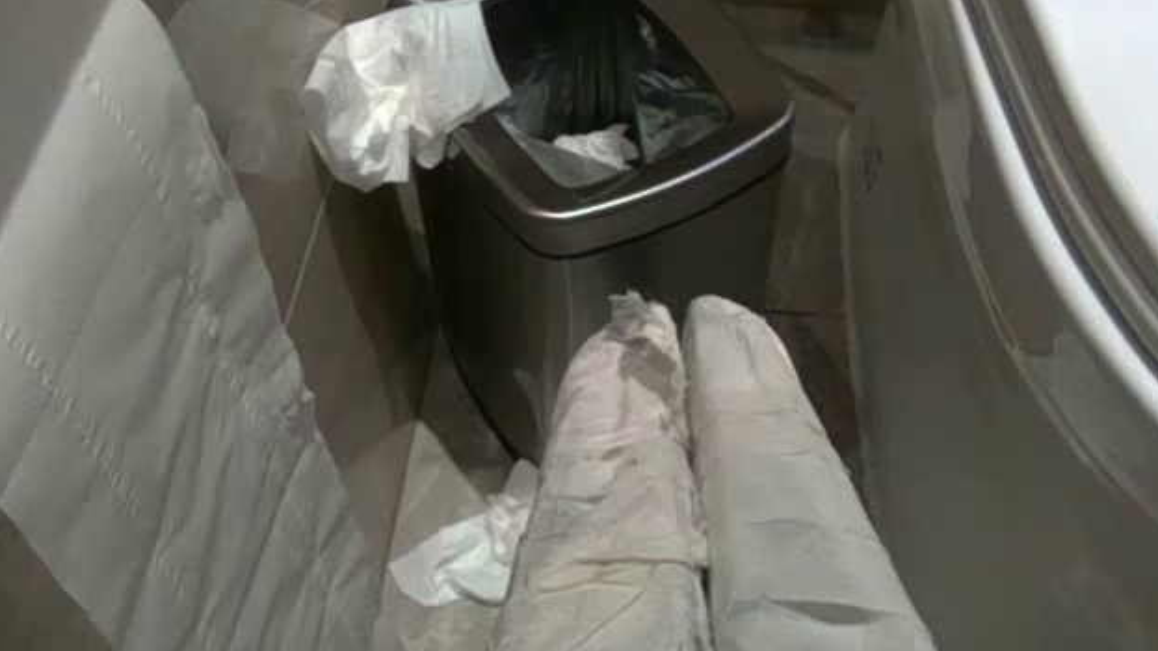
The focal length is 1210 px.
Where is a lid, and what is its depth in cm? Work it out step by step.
Pixel: (619, 47)
Edges: (469, 125), (743, 34)
Apparent size = sqrt((743 - 469)^2 + (125 - 34)^2) = 289 px
Physical size: about 17.1 cm
Depth = focal length * physical size / apparent size = 1210 * 17.1 / 289 = 71.6 cm
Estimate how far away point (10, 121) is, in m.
0.205
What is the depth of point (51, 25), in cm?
21.5
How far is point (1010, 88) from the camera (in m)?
0.471
